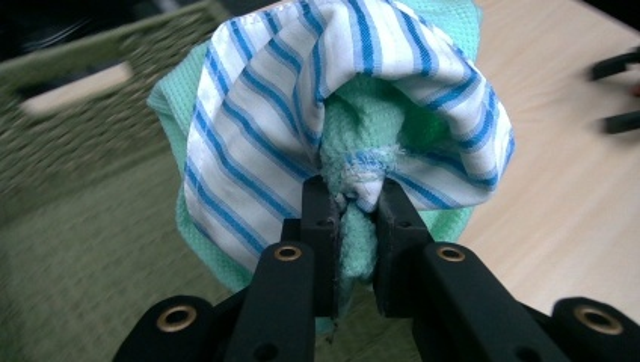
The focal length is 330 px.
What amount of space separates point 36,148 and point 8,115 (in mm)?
39

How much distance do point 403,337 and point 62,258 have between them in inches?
11.48

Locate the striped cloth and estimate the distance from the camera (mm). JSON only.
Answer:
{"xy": [249, 142], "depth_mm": 105}

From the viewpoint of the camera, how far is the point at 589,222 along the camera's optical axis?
1.062 ft

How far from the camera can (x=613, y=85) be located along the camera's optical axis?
42.5 cm

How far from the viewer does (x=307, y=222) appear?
0.260 ft

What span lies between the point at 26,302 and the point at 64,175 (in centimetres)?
11.7

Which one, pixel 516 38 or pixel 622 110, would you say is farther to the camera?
pixel 516 38

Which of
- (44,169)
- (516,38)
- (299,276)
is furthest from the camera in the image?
(516,38)

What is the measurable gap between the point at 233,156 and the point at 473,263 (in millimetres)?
76

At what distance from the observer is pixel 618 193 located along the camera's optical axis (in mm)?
342

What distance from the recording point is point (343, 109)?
93 mm

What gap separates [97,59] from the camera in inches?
10.18

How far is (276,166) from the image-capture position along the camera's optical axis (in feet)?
0.354

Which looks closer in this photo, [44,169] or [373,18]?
[373,18]

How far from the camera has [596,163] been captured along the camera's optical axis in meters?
0.360

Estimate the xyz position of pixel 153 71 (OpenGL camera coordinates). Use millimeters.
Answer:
(-151, 99, -295)

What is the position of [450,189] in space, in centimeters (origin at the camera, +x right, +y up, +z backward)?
(3.9, -0.2, -9.9)

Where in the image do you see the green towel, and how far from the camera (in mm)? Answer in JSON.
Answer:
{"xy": [355, 249], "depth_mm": 88}
